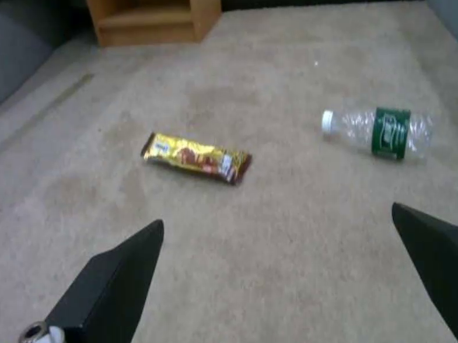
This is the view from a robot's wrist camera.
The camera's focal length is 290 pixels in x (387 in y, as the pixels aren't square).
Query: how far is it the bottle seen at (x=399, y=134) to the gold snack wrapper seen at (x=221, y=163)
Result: roughly 29.2 centimeters
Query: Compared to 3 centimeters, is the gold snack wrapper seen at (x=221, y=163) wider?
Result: yes
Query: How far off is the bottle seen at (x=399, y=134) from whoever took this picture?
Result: Approximately 45.8 centimeters.
